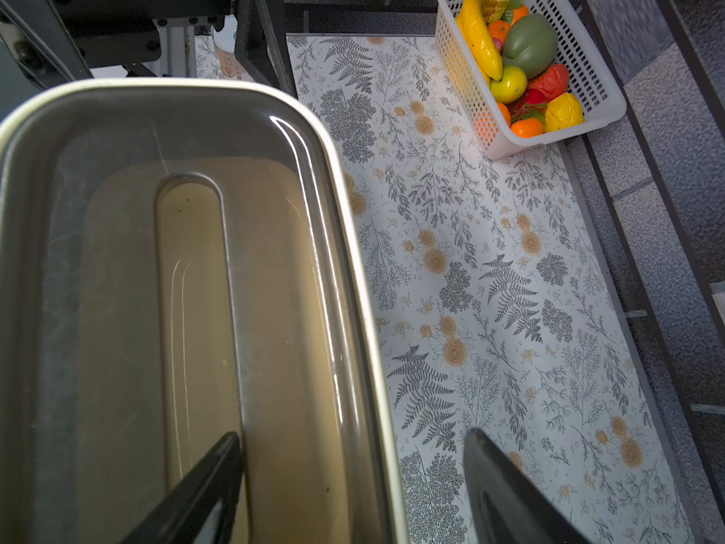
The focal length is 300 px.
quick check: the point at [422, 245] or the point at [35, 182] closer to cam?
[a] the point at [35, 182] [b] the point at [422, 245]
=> [a]
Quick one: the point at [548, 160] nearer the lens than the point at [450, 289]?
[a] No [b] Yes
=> [a]
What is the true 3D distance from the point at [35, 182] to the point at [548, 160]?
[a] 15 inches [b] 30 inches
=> [b]
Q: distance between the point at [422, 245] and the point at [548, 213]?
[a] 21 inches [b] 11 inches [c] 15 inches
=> [b]
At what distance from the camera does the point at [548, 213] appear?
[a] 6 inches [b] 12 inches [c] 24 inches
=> [c]
